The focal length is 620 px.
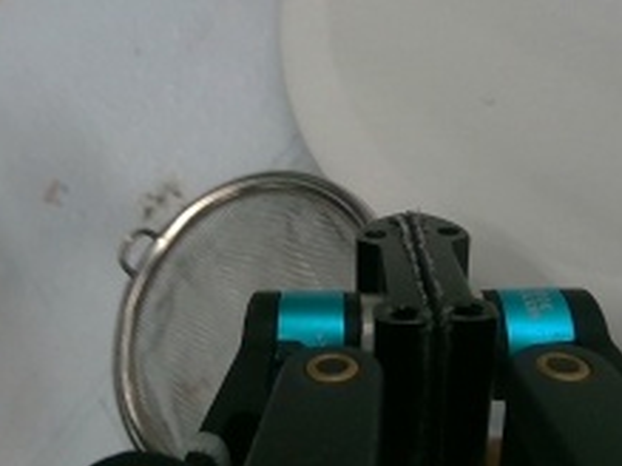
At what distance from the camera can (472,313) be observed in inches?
2.88

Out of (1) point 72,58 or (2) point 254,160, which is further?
(1) point 72,58

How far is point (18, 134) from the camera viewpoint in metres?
0.234

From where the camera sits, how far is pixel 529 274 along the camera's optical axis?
10.6cm

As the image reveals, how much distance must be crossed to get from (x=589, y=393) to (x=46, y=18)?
258 millimetres

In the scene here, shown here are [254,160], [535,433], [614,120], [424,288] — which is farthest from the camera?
[254,160]

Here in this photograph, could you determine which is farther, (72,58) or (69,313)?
(72,58)

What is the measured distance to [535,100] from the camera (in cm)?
11.8

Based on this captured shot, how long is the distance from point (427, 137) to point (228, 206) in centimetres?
4.7

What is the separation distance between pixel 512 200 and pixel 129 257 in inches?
4.33

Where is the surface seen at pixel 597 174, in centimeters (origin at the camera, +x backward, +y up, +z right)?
(-10.6, 1.0, 5.1)

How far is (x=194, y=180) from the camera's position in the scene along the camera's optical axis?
0.175m

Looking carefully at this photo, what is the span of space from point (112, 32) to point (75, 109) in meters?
0.031

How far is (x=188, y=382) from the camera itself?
134 millimetres

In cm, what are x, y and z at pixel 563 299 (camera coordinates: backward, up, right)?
(-7.6, -0.8, 3.2)

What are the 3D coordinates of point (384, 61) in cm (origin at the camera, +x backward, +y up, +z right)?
(-14.1, 3.9, 1.7)

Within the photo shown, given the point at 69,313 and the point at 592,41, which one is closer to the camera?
the point at 592,41

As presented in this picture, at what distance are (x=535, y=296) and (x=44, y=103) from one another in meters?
0.207

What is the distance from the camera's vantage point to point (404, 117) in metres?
0.132

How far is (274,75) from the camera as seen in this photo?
0.571 feet

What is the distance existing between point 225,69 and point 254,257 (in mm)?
76

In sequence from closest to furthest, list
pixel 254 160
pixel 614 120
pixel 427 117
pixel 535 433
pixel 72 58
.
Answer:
pixel 535 433
pixel 614 120
pixel 427 117
pixel 254 160
pixel 72 58

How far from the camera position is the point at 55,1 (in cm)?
25.6
